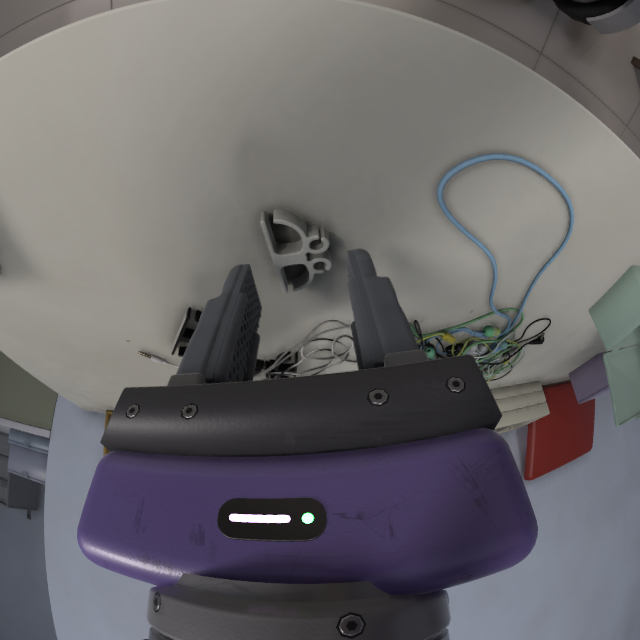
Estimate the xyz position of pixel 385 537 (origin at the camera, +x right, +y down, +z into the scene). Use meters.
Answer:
(0.010, 0.034, 0.038)

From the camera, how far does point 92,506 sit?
4.2 cm

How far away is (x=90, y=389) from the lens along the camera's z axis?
1.157ft

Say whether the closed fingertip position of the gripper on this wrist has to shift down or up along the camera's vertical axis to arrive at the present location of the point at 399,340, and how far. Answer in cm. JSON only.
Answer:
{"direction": "down", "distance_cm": 2.6}

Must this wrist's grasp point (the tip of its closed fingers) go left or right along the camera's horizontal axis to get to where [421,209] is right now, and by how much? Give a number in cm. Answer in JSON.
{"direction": "right", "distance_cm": 6.5}

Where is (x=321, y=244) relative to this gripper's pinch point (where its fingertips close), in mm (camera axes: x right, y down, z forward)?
(10, -21, 7)

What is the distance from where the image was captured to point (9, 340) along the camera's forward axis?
0.221 meters

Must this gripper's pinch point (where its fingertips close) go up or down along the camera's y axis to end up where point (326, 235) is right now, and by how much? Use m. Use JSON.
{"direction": "up", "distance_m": 0.024}

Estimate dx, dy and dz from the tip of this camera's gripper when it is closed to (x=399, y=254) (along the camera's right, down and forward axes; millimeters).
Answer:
(59, -21, 28)

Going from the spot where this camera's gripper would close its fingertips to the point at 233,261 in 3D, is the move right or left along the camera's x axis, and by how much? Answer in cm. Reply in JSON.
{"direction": "left", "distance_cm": 4.3}

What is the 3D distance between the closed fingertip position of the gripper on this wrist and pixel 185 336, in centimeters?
12.8

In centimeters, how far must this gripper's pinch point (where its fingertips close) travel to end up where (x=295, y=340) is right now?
11.7

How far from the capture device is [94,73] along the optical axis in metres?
0.066

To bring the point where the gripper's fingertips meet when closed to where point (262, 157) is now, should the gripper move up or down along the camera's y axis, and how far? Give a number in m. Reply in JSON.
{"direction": "up", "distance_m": 0.052}

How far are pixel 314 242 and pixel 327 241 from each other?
0.035ft

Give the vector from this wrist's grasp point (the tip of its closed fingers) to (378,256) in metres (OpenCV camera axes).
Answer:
(0.045, -0.019, 0.028)

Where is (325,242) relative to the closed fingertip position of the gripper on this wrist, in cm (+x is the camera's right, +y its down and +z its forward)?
(1.2, -2.0, 0.2)

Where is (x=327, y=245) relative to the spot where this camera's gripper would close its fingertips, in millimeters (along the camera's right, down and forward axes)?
(13, -19, 4)
